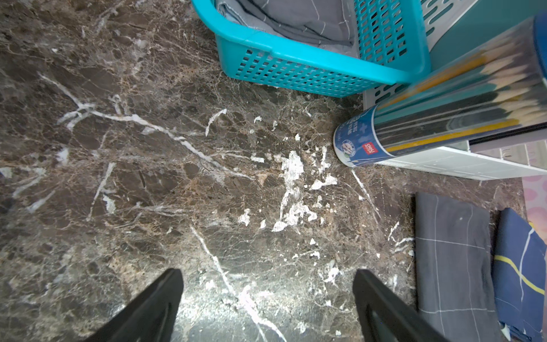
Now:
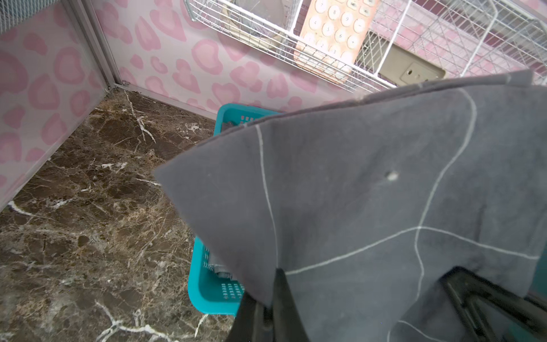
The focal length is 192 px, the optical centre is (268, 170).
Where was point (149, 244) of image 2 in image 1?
[113, 11]
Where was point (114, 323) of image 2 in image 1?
[81, 106]
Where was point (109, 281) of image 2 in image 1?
[56, 51]
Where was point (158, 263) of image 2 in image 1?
[134, 41]
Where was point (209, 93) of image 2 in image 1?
out of view
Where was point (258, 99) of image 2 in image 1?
out of view
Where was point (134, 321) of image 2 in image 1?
[114, 108]
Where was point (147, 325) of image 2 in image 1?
[135, 115]
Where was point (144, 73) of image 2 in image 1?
out of view
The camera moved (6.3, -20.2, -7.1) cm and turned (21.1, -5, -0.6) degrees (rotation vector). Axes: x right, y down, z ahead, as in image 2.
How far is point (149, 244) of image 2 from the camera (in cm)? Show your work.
Same point in image 1: (113, 11)
Lens distortion: small, but non-square pixels can throw off triangulation
Depth ~ 34.6 cm
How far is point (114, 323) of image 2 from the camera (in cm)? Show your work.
Same point in image 1: (81, 106)
Lens distortion: small, but non-square pixels can throw off triangulation
Depth ~ 28.8 cm
